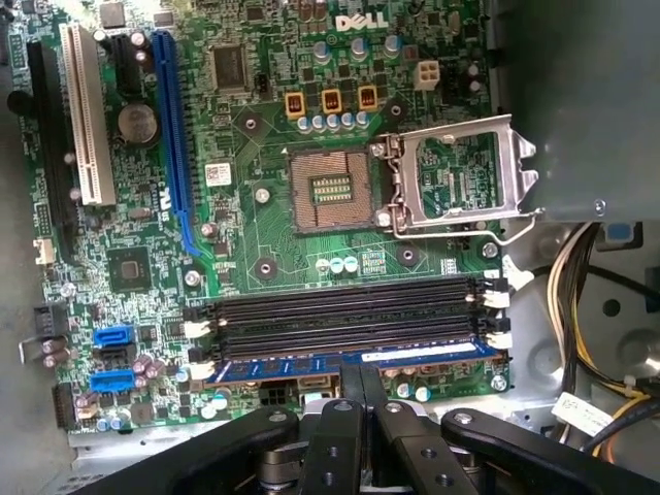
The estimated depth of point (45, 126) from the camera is 20.2 cm.
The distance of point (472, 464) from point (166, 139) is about 18.9 cm.
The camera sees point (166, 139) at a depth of 20.1 cm.
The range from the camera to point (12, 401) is 19.4 cm.
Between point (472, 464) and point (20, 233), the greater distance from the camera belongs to point (20, 233).
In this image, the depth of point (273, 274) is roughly 21.5 cm.
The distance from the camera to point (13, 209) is 20.5 cm.
